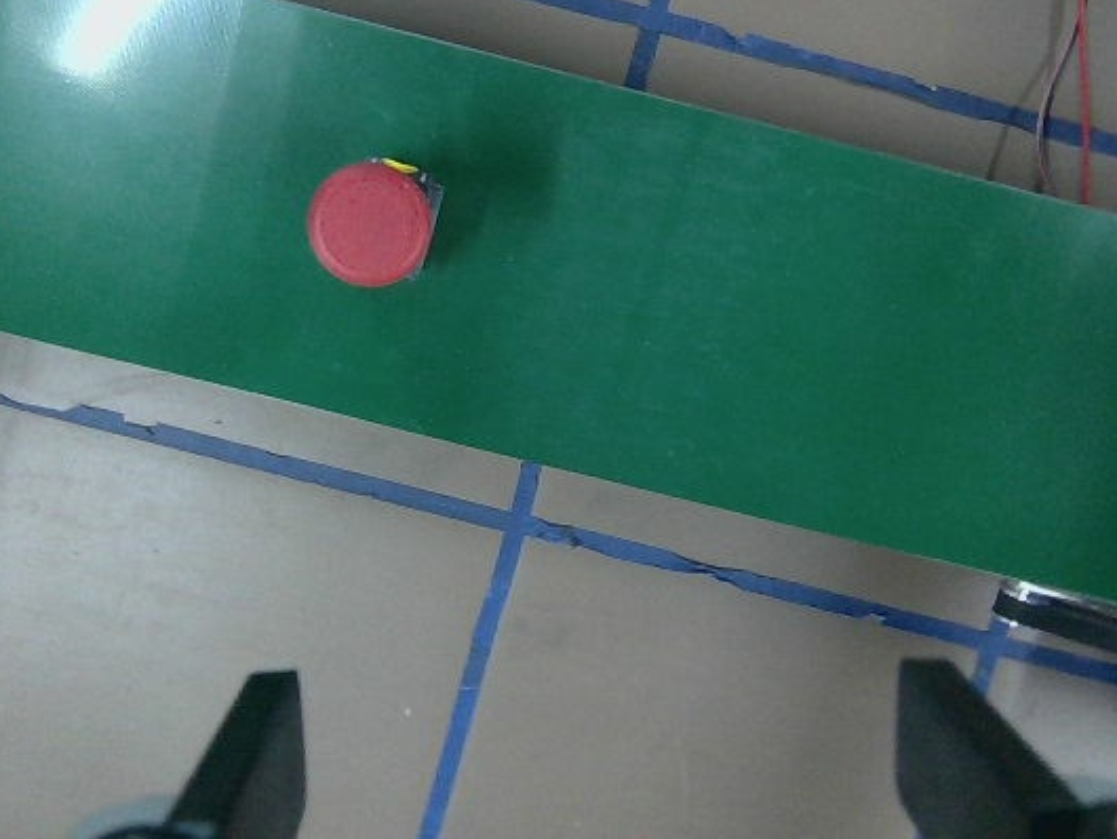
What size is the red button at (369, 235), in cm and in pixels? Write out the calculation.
Physical span: about 3.9 cm
Endpoints: (369, 161), (369, 285)
Span in pixels = 285 - 161 = 124 px
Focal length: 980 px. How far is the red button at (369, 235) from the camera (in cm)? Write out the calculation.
Distance = focal length * physical span / span in pixels = 980 * 3.9 / 124 = 30.8 cm
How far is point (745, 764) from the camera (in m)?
0.48
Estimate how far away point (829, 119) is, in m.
0.44
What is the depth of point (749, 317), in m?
0.38
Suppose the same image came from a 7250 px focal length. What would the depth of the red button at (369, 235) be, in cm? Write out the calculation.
Distance = focal length * physical span / span in pixels = 7250 * 3.9 / 124 = 228.0 cm
